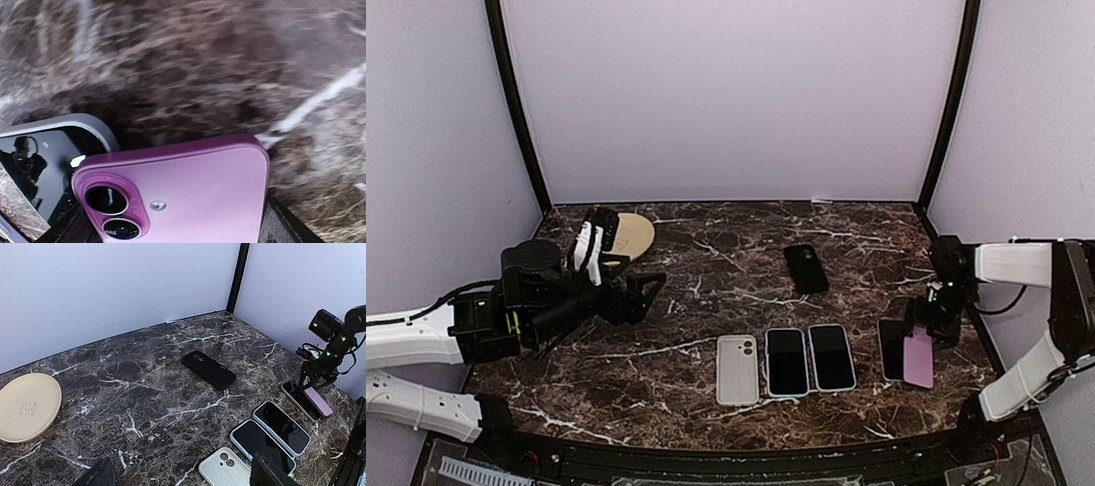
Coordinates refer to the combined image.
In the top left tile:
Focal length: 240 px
the depth at the pink phone at column 184, row 183?
a: 0.158 metres b: 0.073 metres c: 0.343 metres
=> b
How far left or right should I steer the arm to line up with the pink phone at column 184, row 183 in m?
=> Right 0.002 metres.
Determine, in the wrist camera frame, whether the TCP must shift up or down to point straight at the pink phone at column 184, row 183.
a: down b: up
=> b
